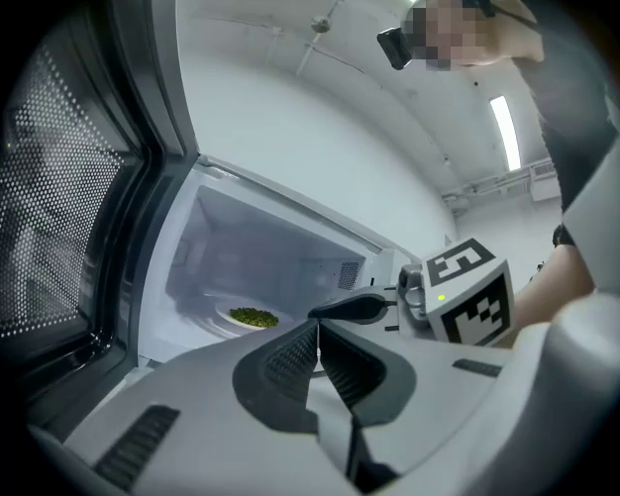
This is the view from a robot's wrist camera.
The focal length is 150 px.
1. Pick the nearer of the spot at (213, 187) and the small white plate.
spot at (213, 187)
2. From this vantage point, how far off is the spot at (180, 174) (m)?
0.110
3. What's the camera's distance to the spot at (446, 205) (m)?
2.359
